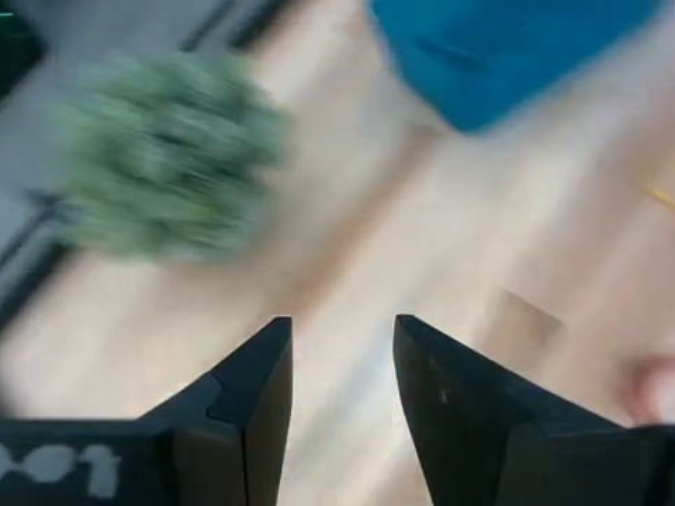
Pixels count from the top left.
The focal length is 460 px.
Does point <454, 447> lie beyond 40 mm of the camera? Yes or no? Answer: yes
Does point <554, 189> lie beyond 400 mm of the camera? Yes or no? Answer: no
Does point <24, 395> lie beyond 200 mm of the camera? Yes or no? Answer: yes
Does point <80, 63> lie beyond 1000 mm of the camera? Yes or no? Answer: yes
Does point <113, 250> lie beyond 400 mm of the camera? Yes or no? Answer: no
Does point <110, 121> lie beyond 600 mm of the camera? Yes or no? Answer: no
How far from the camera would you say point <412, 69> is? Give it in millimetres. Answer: 343 mm
